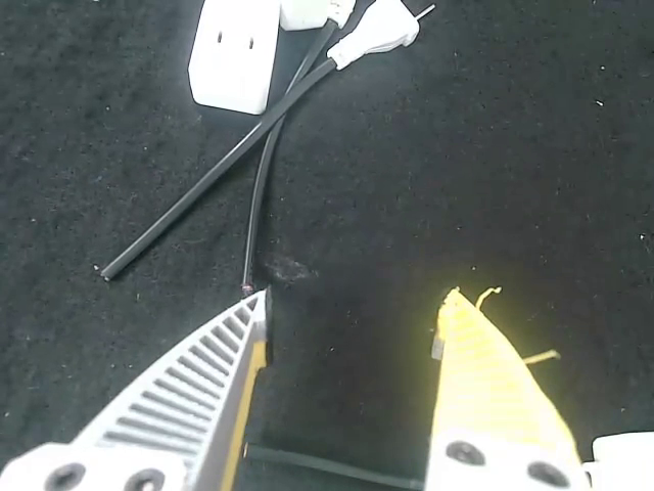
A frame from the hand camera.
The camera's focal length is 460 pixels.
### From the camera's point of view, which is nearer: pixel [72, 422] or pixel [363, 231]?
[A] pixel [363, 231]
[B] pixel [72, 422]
[B] pixel [72, 422]

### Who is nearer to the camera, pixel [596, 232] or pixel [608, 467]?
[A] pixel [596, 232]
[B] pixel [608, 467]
[B] pixel [608, 467]

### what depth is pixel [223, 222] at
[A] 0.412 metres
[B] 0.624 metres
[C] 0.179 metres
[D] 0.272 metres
[C] 0.179 metres

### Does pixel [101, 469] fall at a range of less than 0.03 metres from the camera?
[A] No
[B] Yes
[A] No

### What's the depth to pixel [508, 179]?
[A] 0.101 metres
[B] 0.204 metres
[B] 0.204 metres

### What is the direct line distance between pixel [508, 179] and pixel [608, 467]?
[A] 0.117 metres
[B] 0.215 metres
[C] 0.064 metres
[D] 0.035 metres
[A] 0.117 metres

